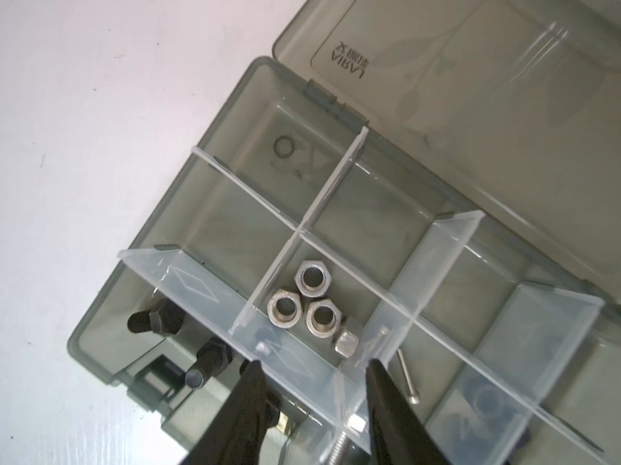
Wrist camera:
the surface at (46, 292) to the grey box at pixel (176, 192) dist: 14.8 centimeters
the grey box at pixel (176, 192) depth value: 15.2 centimeters
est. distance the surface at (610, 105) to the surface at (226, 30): 28.3 centimeters
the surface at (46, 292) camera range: 20.4 centimeters
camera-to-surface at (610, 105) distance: 17.7 centimeters
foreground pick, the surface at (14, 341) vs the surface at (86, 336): the surface at (86, 336)
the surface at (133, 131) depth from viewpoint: 20.0 centimeters
